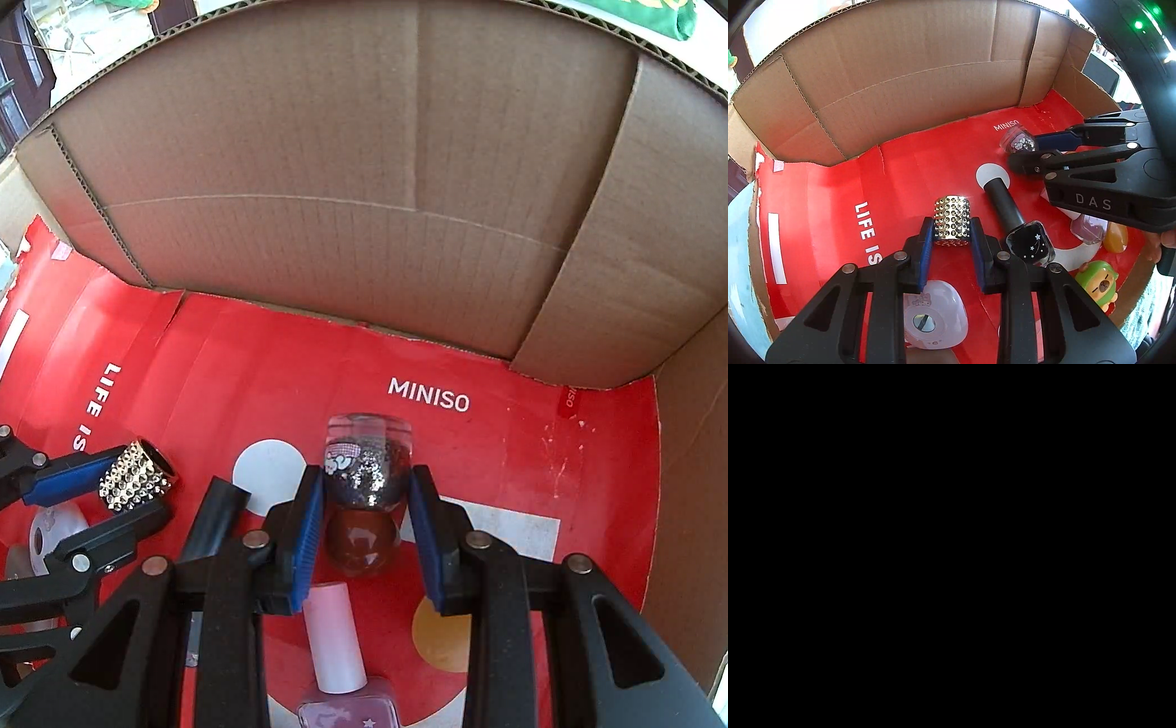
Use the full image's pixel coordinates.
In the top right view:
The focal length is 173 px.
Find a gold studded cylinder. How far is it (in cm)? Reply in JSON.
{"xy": [952, 215], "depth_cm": 11.1}
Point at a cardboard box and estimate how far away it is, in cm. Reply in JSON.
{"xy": [910, 92], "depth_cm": 13.2}
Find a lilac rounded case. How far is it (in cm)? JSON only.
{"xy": [935, 313], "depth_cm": 7.6}
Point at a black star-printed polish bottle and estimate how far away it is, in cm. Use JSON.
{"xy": [1031, 247], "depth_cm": 10.0}
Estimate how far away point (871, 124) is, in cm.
14.0
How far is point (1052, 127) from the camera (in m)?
0.187
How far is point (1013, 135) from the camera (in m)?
0.146
